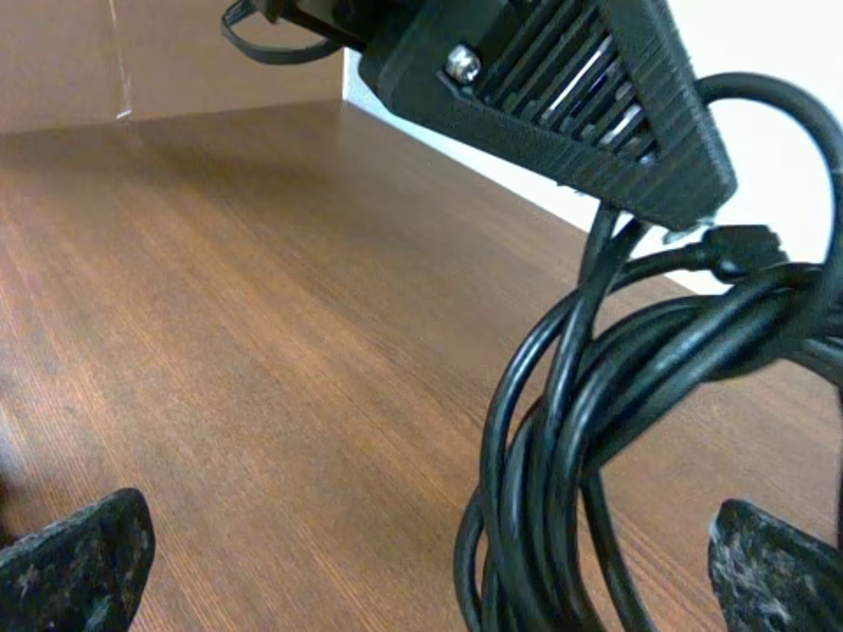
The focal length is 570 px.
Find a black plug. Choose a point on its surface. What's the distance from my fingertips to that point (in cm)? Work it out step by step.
Where the fingertips would meet: pixel (436, 524), depth ≈ 9.5 cm
Black plug: pixel (745, 248), depth ≈ 11.9 cm
Ahead = object depth - fingertip depth = 11.9 - 9.5 = 2.4 cm
Right of the fingertips ≈ 6.5 cm
Down from the fingertips ≈ -4.9 cm
Total distance = sqrt(ahead^2 + right^2 + down^2) = sqrt(2.4^2 + 6.5^2 + (-4.9)^2) = 8.5 cm
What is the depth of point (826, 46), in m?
0.57
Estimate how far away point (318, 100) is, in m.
1.11
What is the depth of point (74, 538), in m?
0.07
